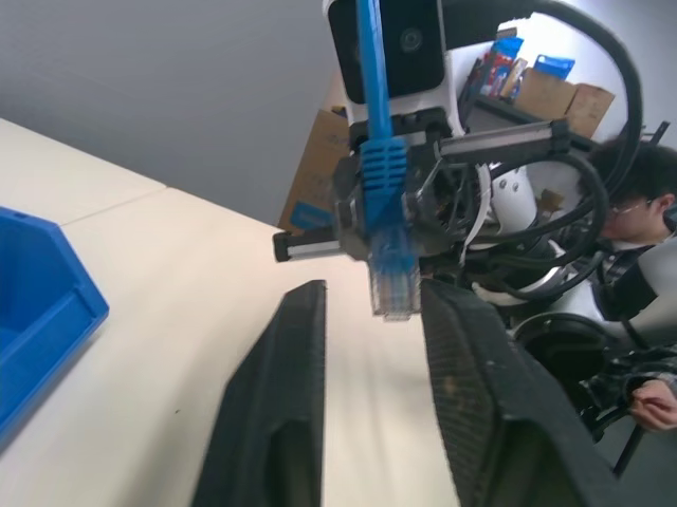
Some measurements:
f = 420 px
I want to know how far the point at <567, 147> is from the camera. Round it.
15 cm.
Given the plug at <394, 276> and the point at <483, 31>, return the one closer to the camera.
The plug at <394, 276>.
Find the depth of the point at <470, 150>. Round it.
15 cm.
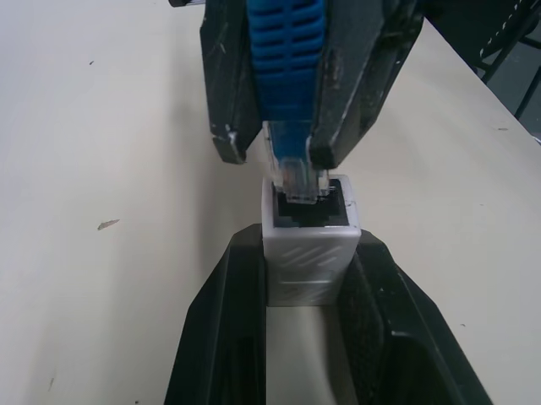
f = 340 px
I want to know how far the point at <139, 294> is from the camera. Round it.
10 cm.
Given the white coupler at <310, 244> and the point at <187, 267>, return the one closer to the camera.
The white coupler at <310, 244>.
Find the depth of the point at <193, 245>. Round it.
10 cm.
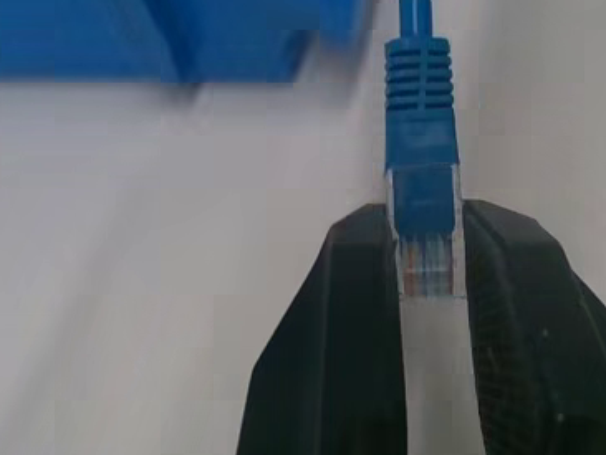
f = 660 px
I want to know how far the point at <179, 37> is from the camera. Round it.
18 cm.
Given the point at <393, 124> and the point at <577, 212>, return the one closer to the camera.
The point at <393, 124>.
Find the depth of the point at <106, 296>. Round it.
16 cm.
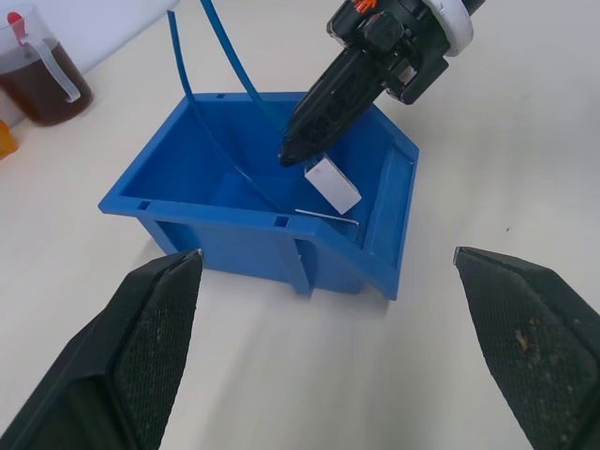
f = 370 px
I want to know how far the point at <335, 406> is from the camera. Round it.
21 cm.
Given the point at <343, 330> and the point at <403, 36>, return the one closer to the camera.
The point at <403, 36>.
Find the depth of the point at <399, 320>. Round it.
24 cm.
